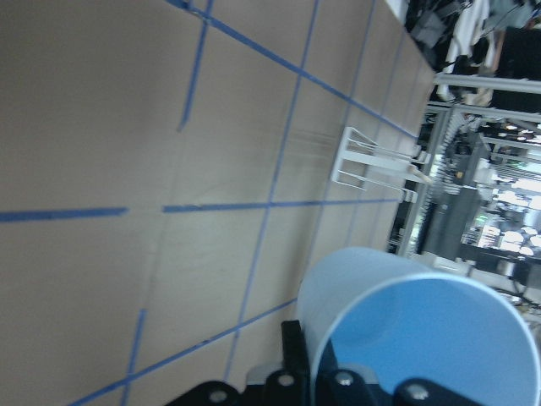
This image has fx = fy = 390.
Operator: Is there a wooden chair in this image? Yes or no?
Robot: no
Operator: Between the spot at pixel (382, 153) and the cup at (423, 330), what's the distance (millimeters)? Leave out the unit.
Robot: 1010
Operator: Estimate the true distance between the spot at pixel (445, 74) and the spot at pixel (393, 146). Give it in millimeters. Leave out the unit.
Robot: 383
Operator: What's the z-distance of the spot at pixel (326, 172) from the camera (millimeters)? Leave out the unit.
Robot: 882
